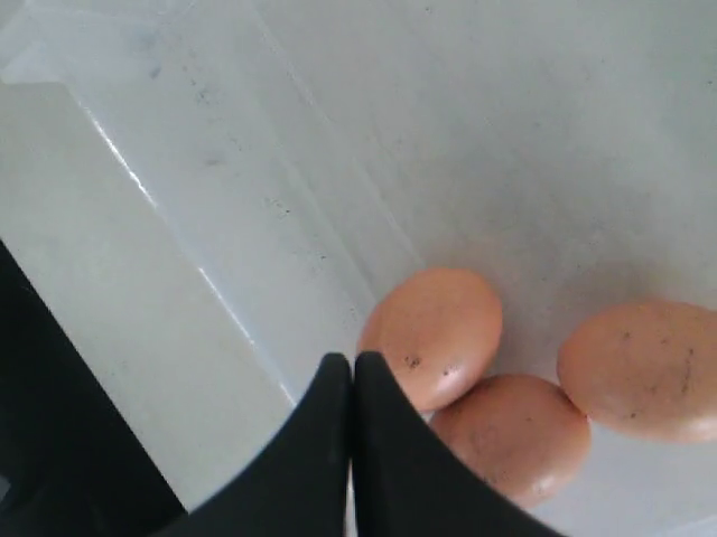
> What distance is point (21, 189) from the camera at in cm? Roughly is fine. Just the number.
27
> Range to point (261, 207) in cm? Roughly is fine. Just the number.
23
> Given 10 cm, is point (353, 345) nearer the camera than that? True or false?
False.
